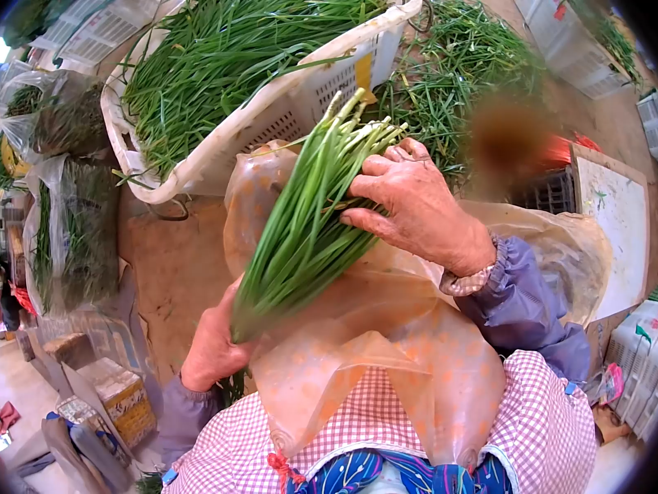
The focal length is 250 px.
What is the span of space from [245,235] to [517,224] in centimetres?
43.1

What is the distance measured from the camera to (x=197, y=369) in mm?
239

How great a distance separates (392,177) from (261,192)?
145 millimetres

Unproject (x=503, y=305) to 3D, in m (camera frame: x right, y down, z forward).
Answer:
(0.160, 0.053, 0.186)

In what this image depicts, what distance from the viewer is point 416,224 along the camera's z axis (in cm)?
19.9

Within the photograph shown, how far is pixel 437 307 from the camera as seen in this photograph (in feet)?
0.83

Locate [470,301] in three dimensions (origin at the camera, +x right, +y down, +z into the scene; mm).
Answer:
(140, 53, 217)

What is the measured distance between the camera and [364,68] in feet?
1.48

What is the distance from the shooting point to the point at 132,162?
0.37 meters

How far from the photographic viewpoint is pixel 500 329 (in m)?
0.20

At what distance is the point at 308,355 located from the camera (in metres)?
0.21

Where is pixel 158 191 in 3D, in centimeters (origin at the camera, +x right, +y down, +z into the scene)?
(-28.5, -9.5, 34.7)

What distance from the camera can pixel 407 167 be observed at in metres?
0.20

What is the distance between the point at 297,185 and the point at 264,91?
0.662 feet

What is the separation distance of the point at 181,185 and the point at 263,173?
0.19 metres

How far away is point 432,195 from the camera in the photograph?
0.647ft

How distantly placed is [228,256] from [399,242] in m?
0.22
